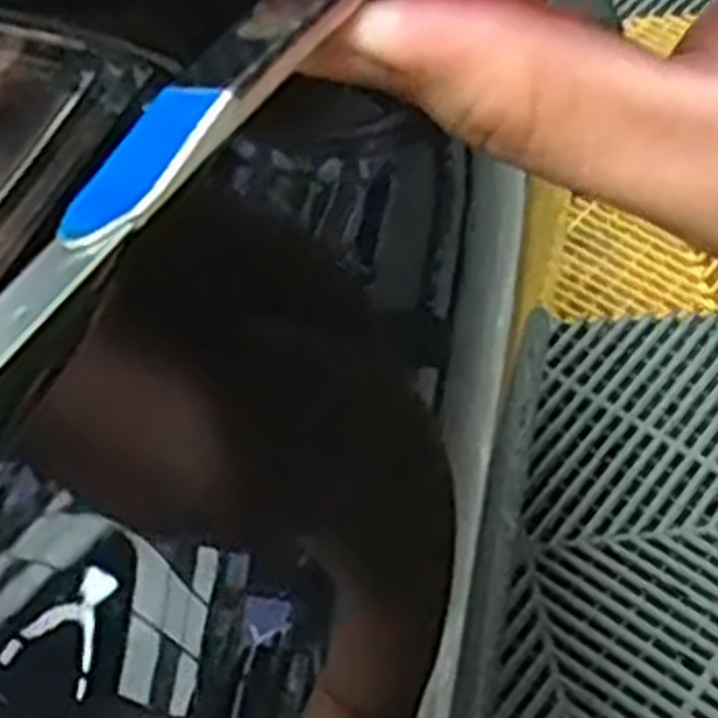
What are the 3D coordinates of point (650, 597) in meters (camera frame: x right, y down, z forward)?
(0.191, 0.156, 0.804)

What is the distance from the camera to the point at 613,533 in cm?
83.2

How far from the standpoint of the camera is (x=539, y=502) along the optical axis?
0.851m

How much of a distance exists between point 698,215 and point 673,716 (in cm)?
64.7

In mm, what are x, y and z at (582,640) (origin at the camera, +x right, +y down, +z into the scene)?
(142, 178, 780)

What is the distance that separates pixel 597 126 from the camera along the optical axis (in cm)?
15.7

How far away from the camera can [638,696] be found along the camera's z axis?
0.753 metres

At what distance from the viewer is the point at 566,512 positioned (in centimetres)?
84.8

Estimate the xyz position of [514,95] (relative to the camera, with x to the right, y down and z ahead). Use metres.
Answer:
(0.020, -0.033, 0.155)

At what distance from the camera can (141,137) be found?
0.134 m

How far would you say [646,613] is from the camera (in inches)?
31.37

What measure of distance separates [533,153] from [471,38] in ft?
0.058

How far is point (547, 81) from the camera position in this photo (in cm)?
15.5

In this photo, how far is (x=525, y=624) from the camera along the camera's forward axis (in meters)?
0.787
